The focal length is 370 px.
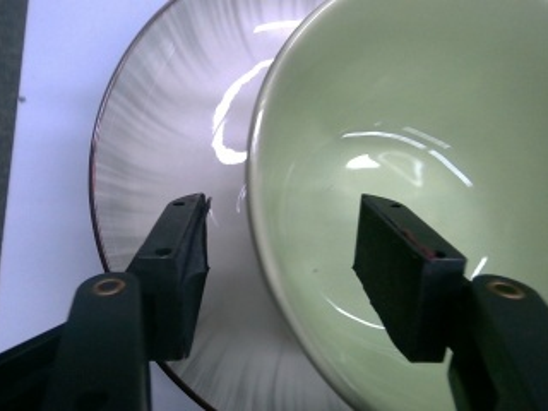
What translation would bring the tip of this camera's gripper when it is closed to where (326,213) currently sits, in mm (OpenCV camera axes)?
(19, -5, 35)

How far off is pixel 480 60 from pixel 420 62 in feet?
0.062

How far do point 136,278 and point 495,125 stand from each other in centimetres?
13.7

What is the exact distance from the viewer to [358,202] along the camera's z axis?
153 millimetres

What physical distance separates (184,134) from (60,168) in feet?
0.164

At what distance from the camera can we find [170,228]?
0.079 metres

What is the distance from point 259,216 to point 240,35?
0.307 feet

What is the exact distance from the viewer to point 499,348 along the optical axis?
0.058m

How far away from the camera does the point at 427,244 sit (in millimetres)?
76

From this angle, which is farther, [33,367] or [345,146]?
[345,146]

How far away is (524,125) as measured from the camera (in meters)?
0.137

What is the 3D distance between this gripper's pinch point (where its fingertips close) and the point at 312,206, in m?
0.037

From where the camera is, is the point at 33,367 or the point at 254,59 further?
the point at 254,59

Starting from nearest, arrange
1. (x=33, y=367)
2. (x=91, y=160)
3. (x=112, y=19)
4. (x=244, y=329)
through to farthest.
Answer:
(x=33, y=367) < (x=91, y=160) < (x=244, y=329) < (x=112, y=19)

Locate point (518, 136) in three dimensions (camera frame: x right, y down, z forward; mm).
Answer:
(88, -25, 140)

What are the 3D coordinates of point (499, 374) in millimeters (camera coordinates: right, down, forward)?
(33, 25, 57)

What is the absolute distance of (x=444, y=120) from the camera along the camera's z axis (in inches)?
5.83

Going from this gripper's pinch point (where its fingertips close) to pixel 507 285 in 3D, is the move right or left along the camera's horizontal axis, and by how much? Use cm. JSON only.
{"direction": "right", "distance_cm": 4.1}

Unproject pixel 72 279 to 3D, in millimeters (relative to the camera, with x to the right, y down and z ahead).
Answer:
(-74, 27, 130)

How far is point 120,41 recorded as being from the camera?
152 millimetres

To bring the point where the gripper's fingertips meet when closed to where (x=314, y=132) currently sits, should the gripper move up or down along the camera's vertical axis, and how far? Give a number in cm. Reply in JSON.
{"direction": "up", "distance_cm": 3.5}

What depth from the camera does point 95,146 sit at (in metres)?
0.112

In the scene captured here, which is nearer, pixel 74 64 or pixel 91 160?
pixel 91 160

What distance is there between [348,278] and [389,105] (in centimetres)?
6.8

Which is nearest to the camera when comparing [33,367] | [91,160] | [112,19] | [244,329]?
[33,367]

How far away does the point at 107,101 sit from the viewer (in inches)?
4.53

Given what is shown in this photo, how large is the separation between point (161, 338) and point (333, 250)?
0.286ft
